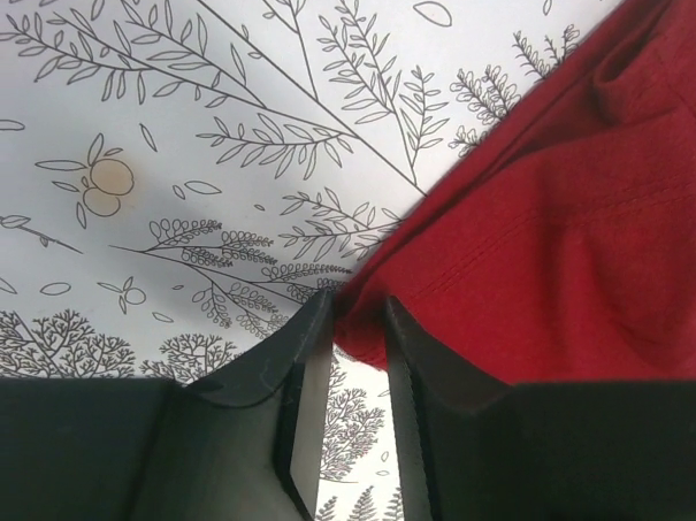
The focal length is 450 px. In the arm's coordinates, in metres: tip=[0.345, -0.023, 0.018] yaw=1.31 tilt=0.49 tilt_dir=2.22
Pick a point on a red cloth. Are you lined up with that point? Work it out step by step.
Red cloth: at (571, 255)
Going straight down, the gripper lands at: (354, 303)
Offset right in the image ≈ 0.069 m
Offset up in the image ≈ 0.015 m
Image right, in the arm's axes = (cos(yaw), sin(yaw)) = (cos(1.31), sin(1.31)) = (0.258, 0.966)
Image up, in the arm's axes = (-sin(yaw), cos(yaw)) = (-0.966, 0.258)
Move = offset right · image right + offset up · image up = 0.069 · (0.258, 0.966) + 0.015 · (-0.966, 0.258) = (0.003, 0.071) m
New position = tip + move = (0.345, -0.023) + (0.003, 0.071) = (0.348, 0.048) m
Distance to move = √(0.003² + 0.071²) = 0.071 m
Lined up (within 0.02 m)? 0.071 ≥ 0.02, so no
